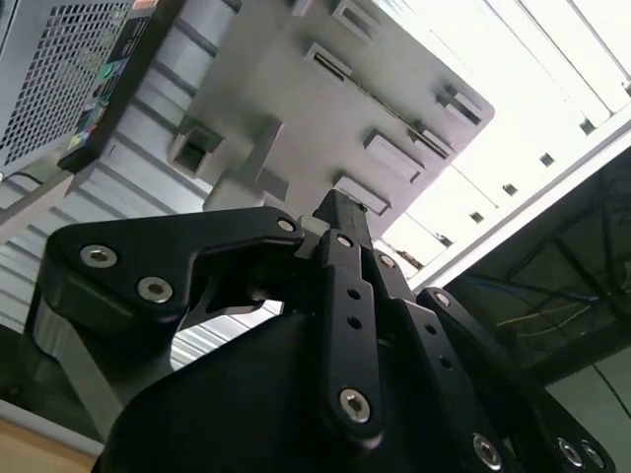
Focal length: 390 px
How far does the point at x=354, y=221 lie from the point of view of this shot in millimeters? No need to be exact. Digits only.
151
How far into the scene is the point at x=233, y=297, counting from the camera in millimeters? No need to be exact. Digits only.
110
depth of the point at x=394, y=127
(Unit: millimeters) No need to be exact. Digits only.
335
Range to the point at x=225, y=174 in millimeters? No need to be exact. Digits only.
224
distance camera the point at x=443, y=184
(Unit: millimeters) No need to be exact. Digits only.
372
